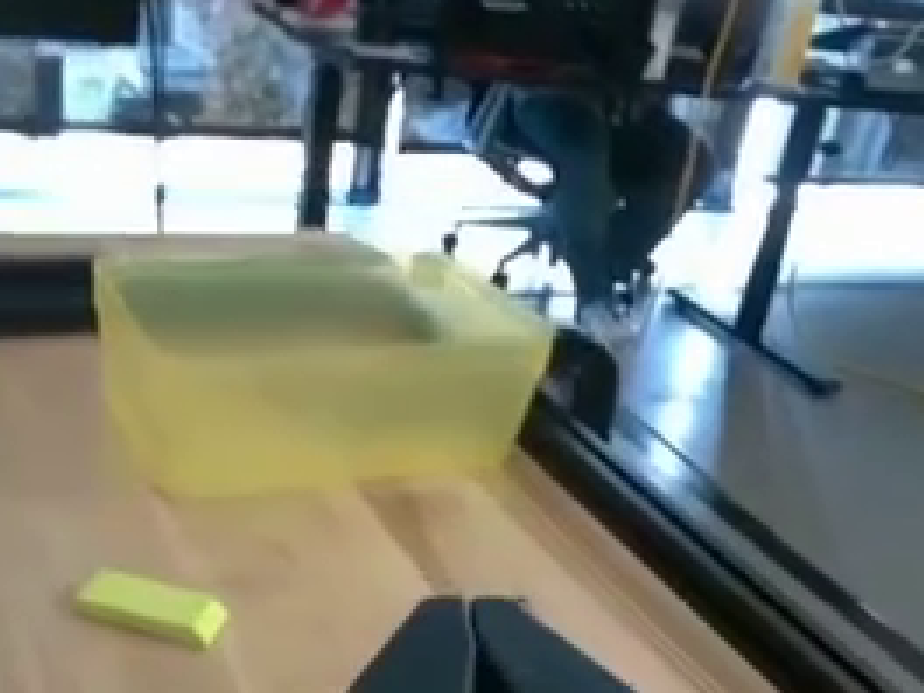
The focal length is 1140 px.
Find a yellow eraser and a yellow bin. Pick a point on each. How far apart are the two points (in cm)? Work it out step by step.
Yellow eraser: pixel (134, 603), depth ≈ 38.9 cm
Yellow bin: pixel (306, 365), depth ≈ 45.5 cm
Gap across the image ≈ 10.2 cm
Depth gap = 45.5 - 38.9 = 6.6 cm
Total distance = √(gap across the image² + depth gap²) = √(10.2² + 6.6²) = 12.1 cm
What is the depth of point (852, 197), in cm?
445.4
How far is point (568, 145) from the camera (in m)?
3.128
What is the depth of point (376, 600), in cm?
42.0
